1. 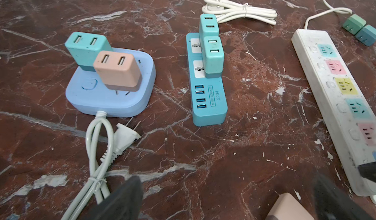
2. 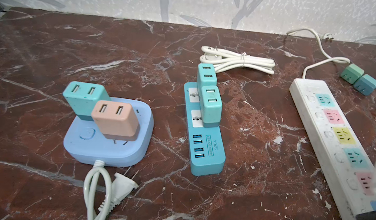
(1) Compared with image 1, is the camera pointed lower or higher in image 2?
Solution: Higher
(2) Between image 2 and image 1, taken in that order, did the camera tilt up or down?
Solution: Down
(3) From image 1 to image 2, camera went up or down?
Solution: Up
